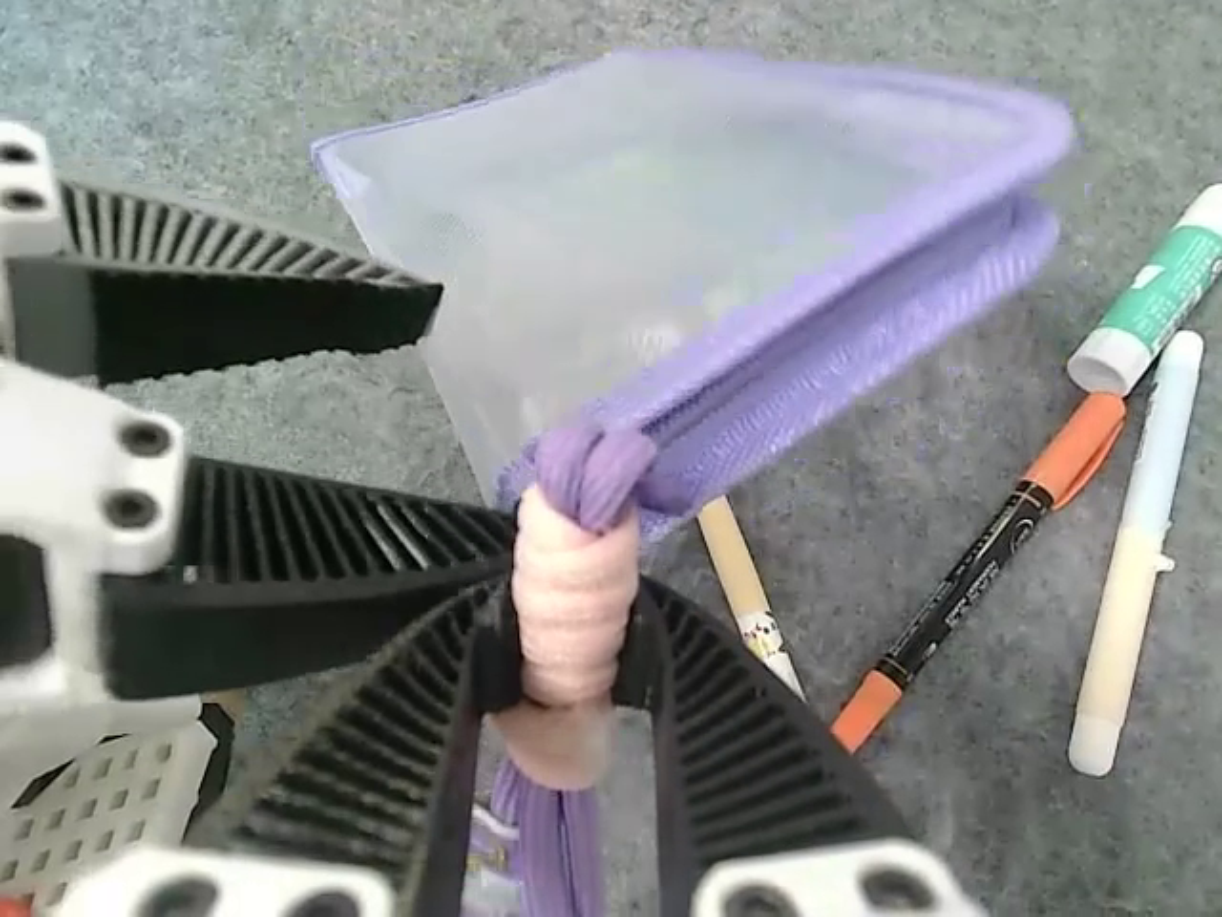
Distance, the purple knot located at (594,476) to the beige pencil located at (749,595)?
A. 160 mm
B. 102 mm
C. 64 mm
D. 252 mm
A. 160 mm
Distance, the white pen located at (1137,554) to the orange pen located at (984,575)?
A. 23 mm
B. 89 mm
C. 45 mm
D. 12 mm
C. 45 mm
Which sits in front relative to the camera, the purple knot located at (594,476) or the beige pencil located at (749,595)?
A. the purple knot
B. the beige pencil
A. the purple knot
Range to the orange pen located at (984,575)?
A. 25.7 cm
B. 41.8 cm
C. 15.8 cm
A. 25.7 cm
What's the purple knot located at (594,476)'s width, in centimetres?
1.4 cm
